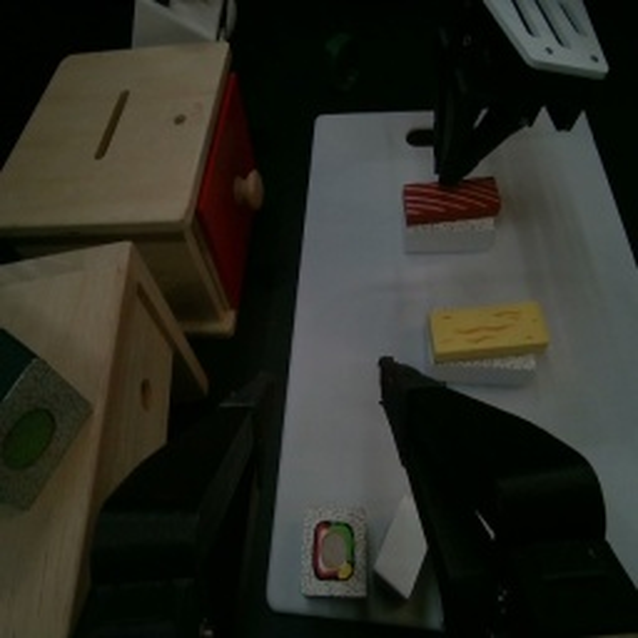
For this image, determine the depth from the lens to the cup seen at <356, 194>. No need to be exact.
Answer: No cup in view, so I can't say.
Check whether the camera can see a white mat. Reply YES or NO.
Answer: YES
